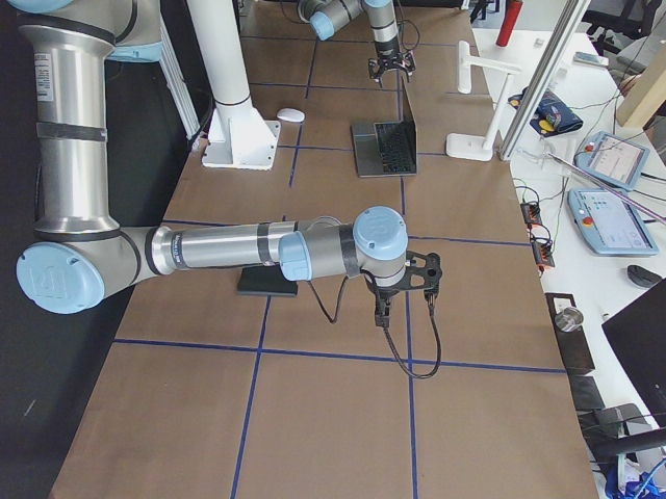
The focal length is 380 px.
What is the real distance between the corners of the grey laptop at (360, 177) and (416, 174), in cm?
20.5
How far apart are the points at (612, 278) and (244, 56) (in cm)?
137.7
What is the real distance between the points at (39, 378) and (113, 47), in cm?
78.1
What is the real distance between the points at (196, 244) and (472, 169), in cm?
107.6
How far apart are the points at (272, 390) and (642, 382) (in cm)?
88.5
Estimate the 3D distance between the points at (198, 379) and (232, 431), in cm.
16.0
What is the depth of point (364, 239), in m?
0.537
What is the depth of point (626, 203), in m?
1.417
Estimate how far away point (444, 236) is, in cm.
124.0
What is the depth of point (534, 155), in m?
1.608
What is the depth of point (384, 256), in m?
0.547
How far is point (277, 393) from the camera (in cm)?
96.3
